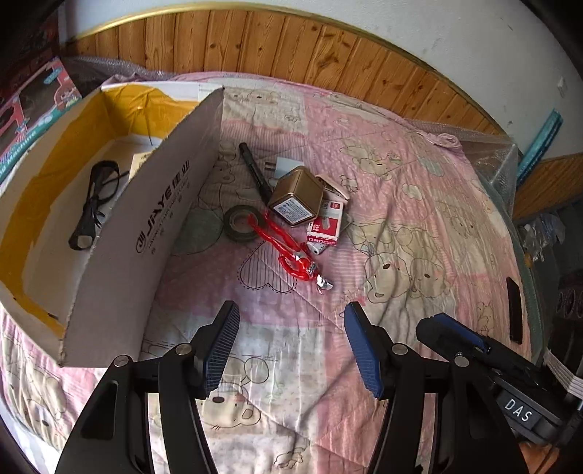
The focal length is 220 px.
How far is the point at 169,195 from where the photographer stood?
0.575 feet

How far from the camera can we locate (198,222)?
245mm

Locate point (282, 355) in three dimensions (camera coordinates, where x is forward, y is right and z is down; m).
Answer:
(0.199, -0.009, 0.105)

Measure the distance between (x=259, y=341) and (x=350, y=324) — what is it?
124 mm

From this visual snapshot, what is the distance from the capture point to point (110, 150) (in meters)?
0.255

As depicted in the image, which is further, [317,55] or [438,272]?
[317,55]

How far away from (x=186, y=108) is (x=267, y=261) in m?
0.225

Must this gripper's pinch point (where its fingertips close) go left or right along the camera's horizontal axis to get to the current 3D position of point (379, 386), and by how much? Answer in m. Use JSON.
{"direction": "right", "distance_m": 0.031}

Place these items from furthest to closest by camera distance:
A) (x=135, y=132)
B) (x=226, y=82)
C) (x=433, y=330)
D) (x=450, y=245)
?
(x=226, y=82), (x=450, y=245), (x=135, y=132), (x=433, y=330)

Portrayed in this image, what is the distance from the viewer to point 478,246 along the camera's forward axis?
0.372m

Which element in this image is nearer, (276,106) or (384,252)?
(384,252)

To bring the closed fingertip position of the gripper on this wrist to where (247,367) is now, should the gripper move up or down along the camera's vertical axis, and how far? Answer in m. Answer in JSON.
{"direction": "down", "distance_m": 0.078}

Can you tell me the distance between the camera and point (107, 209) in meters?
0.216

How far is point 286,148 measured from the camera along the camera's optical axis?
343mm

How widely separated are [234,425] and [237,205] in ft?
0.792

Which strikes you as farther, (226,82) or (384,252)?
(226,82)

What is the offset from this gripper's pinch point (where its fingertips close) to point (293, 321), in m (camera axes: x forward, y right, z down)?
(0.088, 0.003, 0.041)

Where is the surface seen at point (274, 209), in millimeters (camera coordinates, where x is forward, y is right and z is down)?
(258, -19, -44)

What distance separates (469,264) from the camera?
1.101 feet

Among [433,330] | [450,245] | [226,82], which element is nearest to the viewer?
[433,330]

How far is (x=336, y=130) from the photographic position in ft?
1.352

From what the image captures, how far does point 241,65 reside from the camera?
0.418 meters

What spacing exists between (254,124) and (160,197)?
27.4 centimetres

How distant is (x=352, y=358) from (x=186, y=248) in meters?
0.217

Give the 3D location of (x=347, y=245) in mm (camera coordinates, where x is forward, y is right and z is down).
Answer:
(279, 71, -1)

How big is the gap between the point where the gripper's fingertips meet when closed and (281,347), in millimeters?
97

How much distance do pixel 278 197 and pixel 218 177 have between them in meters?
0.101
